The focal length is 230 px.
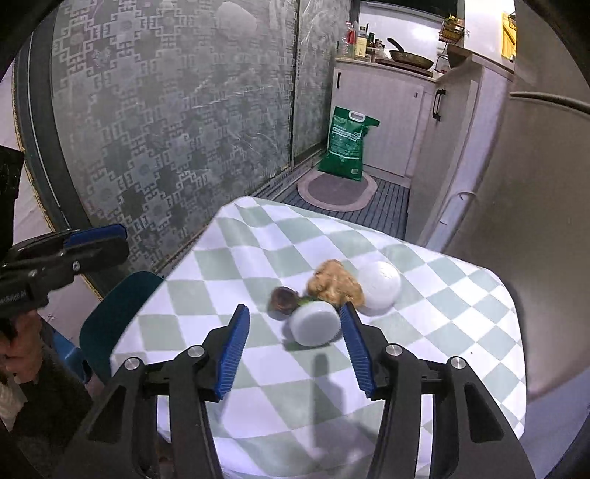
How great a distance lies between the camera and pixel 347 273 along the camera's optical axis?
0.161m

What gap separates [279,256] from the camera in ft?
0.642

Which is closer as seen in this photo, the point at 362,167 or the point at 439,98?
the point at 439,98

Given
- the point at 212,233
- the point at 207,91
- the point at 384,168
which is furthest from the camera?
the point at 384,168

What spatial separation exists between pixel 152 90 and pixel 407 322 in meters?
0.583

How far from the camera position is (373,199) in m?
1.131

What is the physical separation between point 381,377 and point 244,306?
7.6cm

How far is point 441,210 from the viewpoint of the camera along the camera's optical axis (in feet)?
1.469

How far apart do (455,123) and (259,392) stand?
24.12 inches

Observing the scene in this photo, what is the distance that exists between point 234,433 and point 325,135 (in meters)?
1.602

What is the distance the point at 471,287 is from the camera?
16.3cm

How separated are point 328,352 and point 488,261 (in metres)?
0.291

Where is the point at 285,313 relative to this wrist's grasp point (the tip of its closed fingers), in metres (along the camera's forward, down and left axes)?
(0.027, 0.009, 0.008)

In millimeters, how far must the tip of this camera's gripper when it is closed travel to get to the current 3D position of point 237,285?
59

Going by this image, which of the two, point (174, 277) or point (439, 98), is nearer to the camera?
point (174, 277)

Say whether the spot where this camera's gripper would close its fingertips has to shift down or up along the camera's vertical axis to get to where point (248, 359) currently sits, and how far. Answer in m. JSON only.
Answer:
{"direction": "down", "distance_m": 0.030}

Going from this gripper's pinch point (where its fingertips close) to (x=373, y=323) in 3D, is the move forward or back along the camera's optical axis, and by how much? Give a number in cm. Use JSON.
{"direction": "forward", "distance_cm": 2.3}

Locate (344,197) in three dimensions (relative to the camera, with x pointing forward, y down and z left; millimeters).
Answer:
(1120, -262, -256)

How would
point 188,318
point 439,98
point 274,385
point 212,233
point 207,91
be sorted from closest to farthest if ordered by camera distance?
point 274,385 < point 188,318 < point 212,233 < point 207,91 < point 439,98

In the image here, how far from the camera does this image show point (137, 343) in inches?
4.46

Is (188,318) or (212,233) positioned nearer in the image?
(188,318)

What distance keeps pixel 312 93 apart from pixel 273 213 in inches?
44.87

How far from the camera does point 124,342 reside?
0.113 m

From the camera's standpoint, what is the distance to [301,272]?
0.613 feet

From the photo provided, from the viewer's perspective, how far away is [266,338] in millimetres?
139

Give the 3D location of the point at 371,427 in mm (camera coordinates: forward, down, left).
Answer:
(88, 97, -41)

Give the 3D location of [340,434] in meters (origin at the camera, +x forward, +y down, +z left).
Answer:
(0.086, 0.096, -0.024)
